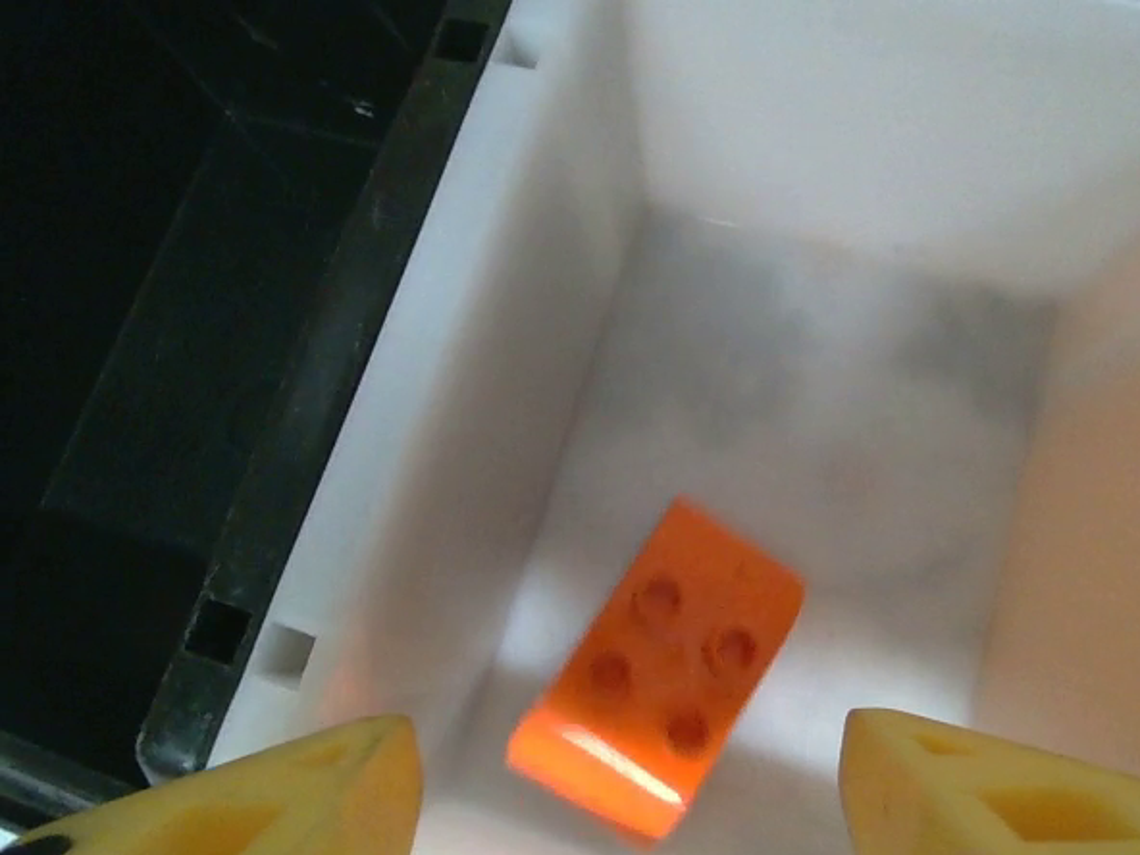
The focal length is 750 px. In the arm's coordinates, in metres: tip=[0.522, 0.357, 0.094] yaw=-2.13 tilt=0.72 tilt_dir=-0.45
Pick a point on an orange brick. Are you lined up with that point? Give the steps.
Orange brick: pixel (626, 732)
Spot straight below the gripper: (653, 727)
Gap right in the image ≈ -0.005 m
Gap up in the image ≈ -0.001 m
Image right, in the arm's axes = (cos(yaw), sin(yaw)) = (cos(-2.13), sin(-2.13)) = (-0.531, -0.848)
Image up, in the arm's axes = (-sin(yaw), cos(yaw)) = (0.848, -0.531)
Move = gap right × image right + gap up × image up = -0.005 × (-0.531, -0.848) + (-0.001) × (0.848, -0.531) = (0.002, 0.005) m
Goal = tip + move = (0.522, 0.357) + (0.002, 0.005) = (0.524, 0.362) m
Distance to move = √(0.002² + 0.005²) = 0.005 m
Lined up (within 0.02 m)? 0.005 < 0.02, so yes
